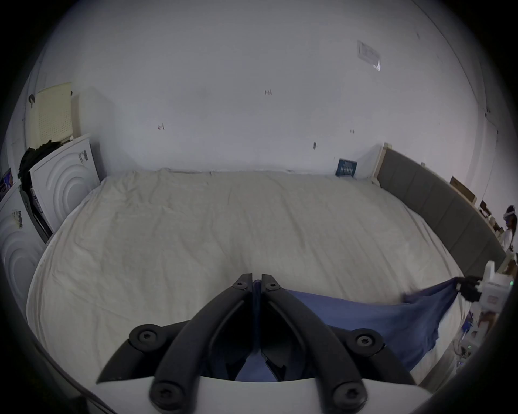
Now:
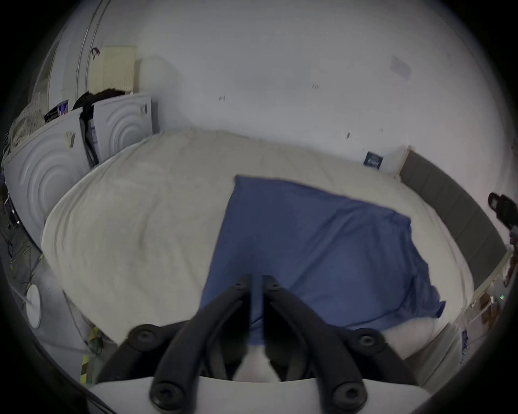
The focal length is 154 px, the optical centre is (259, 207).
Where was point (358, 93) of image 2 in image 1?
[321, 93]
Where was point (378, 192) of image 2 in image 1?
[359, 222]
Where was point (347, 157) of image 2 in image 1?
[317, 172]
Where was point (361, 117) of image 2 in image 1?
[327, 122]
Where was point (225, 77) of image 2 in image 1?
[160, 101]
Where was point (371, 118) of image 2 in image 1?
[339, 120]
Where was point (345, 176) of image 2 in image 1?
[316, 210]
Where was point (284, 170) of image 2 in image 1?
[232, 232]
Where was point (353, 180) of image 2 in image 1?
[326, 216]
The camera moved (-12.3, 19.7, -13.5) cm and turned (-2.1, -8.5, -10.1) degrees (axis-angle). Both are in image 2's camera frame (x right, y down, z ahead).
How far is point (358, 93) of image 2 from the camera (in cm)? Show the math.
Match in image 1: (321, 93)
Lens distortion: too large to triangulate
Depth by eye ~ 75.8 cm
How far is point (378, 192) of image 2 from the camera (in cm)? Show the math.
Match in image 1: (359, 222)
Lens distortion: too large to triangulate
Depth by eye ~ 61.9 cm
